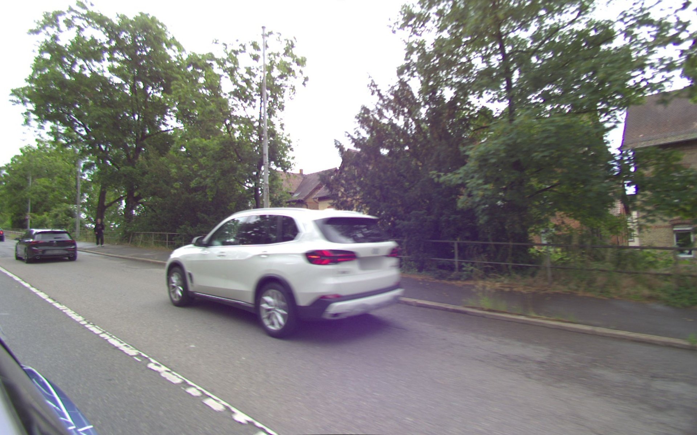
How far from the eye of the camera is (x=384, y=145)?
1140 cm

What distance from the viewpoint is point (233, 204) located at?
20835 mm

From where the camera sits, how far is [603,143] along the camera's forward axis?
8058mm

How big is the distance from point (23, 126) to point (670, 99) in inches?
1650

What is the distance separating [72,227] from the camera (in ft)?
111

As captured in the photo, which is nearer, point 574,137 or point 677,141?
point 574,137

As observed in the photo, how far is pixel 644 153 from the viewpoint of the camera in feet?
25.1

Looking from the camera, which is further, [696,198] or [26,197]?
[26,197]

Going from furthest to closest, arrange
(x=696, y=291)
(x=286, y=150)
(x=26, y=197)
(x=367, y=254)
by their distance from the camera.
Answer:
(x=26, y=197)
(x=286, y=150)
(x=696, y=291)
(x=367, y=254)

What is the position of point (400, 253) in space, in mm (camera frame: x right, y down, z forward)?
(611, 394, 3884)

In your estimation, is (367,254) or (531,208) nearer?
(367,254)

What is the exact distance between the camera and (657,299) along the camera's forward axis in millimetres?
6176

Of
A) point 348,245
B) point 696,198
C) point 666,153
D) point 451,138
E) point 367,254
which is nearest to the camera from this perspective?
point 367,254

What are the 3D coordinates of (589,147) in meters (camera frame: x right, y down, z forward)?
(4.83, -1.32, 7.10)

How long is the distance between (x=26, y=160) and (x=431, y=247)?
67.8 meters

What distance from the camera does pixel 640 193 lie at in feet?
26.1

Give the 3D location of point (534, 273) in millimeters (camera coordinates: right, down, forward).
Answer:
(4364, 1281, 8276)

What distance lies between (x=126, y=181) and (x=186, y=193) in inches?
201

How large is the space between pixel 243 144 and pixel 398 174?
8.76m

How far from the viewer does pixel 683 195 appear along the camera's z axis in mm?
6684

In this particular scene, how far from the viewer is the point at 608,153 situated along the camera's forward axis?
783cm

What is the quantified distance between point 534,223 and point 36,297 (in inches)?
436

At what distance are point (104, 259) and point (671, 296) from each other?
880 inches
